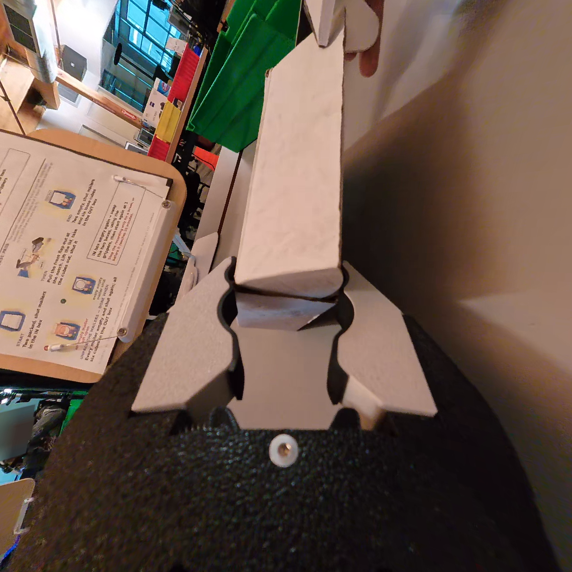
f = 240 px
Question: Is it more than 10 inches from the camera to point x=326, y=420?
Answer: no

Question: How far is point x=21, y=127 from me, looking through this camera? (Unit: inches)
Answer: Approximately 185.2 inches.

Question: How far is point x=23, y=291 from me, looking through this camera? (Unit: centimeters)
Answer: Point x=23, y=291 sits about 32.0 centimeters away.

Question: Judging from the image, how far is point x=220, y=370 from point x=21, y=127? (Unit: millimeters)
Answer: Around 7612 millimeters.

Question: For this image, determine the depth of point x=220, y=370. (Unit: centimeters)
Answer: Its depth is about 7.1 centimeters.

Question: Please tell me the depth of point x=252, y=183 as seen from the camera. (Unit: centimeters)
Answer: 12.1 centimeters, roughly.

